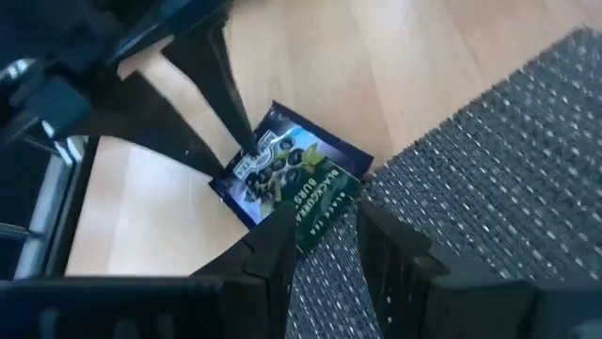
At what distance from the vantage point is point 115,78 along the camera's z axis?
15.2 centimetres

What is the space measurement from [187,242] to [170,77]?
0.486 ft

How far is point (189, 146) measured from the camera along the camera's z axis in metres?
0.167

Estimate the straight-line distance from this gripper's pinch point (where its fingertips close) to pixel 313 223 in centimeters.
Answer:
4.0

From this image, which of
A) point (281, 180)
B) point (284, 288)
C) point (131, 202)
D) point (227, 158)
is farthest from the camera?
point (131, 202)

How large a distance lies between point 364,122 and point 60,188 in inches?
9.93

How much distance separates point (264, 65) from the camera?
0.210m

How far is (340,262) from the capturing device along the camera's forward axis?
0.136 m

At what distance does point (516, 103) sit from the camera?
0.428 ft

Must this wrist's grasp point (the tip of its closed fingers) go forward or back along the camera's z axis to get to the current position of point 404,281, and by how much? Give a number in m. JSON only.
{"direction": "back", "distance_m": 0.034}

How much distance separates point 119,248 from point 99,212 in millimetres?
44

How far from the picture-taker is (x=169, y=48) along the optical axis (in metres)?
0.131

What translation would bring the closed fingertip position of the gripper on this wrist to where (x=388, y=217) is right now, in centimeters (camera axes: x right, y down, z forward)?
(1.6, -0.4, -1.7)

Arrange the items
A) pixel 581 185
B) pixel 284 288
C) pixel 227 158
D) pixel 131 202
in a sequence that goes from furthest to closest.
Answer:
1. pixel 131 202
2. pixel 227 158
3. pixel 581 185
4. pixel 284 288

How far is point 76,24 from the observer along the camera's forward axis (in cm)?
11.6

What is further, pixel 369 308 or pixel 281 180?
pixel 281 180

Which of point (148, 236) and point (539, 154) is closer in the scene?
point (539, 154)

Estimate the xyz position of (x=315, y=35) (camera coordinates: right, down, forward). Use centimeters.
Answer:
(1.0, -8.8, 20.0)

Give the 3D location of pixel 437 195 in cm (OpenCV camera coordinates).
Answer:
(5.8, 1.1, 13.0)

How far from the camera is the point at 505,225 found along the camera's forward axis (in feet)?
0.377

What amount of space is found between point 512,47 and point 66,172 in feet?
1.068

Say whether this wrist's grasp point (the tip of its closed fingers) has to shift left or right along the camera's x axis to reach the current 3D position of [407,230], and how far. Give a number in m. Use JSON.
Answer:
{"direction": "right", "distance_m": 0.018}

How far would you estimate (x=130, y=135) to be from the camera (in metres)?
0.150

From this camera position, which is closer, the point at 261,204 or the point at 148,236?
the point at 261,204

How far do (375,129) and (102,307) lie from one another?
5.47 inches

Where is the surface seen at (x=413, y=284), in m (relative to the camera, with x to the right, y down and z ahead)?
(0.026, 0.027, 0.071)

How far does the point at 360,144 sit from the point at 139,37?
0.368 ft
